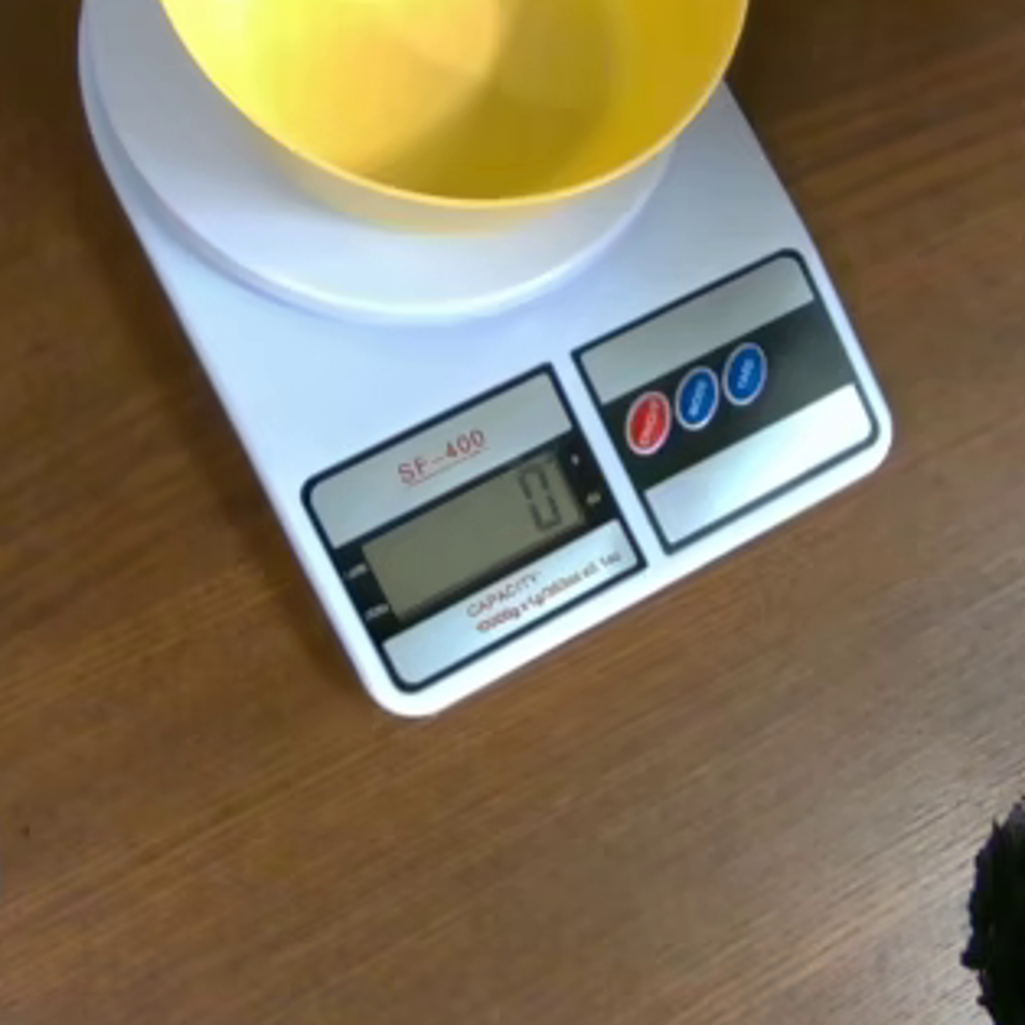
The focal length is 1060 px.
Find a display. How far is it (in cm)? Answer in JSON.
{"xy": [517, 507], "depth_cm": 25.6}
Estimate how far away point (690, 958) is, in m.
0.266
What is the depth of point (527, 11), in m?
0.246
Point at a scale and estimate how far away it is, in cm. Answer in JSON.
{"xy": [553, 399], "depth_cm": 25.8}
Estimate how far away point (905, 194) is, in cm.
30.6
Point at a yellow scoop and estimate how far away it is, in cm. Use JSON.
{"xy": [468, 44], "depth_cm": 24.3}
